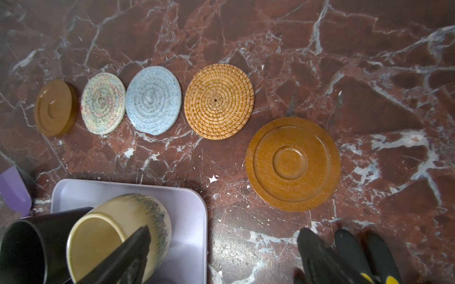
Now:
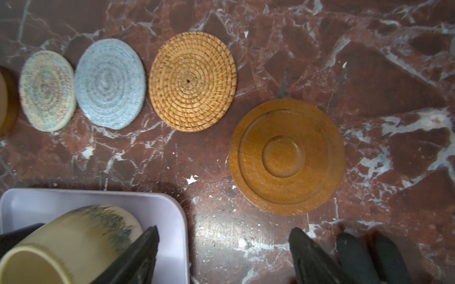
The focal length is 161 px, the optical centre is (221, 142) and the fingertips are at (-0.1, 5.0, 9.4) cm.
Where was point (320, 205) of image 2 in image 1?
[320, 204]
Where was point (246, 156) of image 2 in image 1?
[260, 160]
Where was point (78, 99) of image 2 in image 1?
[127, 110]
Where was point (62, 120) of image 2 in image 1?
[112, 126]
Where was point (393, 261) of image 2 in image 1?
[384, 258]
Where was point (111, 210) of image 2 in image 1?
[150, 197]
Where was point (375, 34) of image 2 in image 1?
[363, 71]
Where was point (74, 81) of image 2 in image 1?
[125, 96]
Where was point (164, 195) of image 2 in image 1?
[190, 190]
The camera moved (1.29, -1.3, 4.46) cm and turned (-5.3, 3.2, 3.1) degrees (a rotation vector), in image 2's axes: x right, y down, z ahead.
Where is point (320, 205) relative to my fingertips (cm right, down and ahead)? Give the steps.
In image 1: (320, 204)
Lens distortion: small
Without the rotation = (320, 204) rotated by (5.3, -3.2, -3.1) degrees = (308, 181)
Shift in y = 181 - 205 = -24 px
Pixels from centre = 181 - 142 = 39 px
Depth = (focal length * move down - pixels from centre * move ahead) / shift = (161 * (-1.3) - 39 * 4.46) / (-24) = (-209.3 - 173.94) / (-24) = -383.24 / (-24) = 16.0 cm
Right of the camera ~ 9.9 cm
Down from the camera ~ 5.8 cm
From the fingertips = (right, down, depth) - fingertips = (9.9, 5.8, 16.0) - (-0.1, 5.0, 9.4) = (10.0, 0.8, 6.6) cm
Is that point where the fingertips would close? no
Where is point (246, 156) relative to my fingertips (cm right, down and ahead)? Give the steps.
In image 1: (260, 160)
Lens distortion: small
Without the rotation = (260, 160) rotated by (5.3, -3.2, -3.1) degrees = (251, 143)
Shift in y = 143 - 156 = -13 px
Pixels from centre = 143 - 142 = 1 px
Depth = (focal length * move down - pixels from centre * move ahead) / shift = (161 * (-1.3) - 1 * 4.46) / (-13) = (-209.3 - 4.46) / (-13) = -213.76 / (-13) = 16.4 cm
Right of the camera = (x - centre x) * depth / focal length = (246 - 221) * 16.4 / 161 = 2.5 cm
Down from the camera = (y - centre y) * depth / focal length = (156 - 142) * 16.4 / 161 = 1.4 cm
From the fingertips = (right, down, depth) - fingertips = (2.5, 1.4, 16.4) - (-0.1, 5.0, 9.4) = (2.6, -3.6, 7.0) cm
Is that point where the fingertips would close? no
